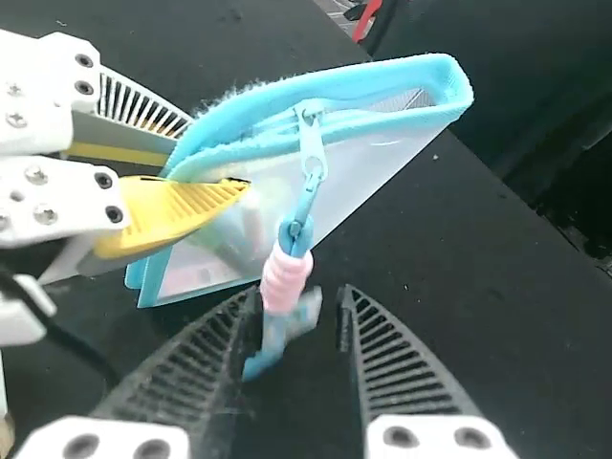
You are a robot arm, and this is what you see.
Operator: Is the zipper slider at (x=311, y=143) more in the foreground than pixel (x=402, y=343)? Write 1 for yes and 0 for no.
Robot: 0
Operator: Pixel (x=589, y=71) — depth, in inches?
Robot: 27.3 inches
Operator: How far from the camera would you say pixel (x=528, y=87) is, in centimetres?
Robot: 75.4 centimetres
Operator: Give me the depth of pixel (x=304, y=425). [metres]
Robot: 0.281 metres
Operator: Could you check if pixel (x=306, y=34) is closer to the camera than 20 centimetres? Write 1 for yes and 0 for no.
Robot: 0
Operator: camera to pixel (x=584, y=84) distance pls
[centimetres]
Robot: 71.5 centimetres
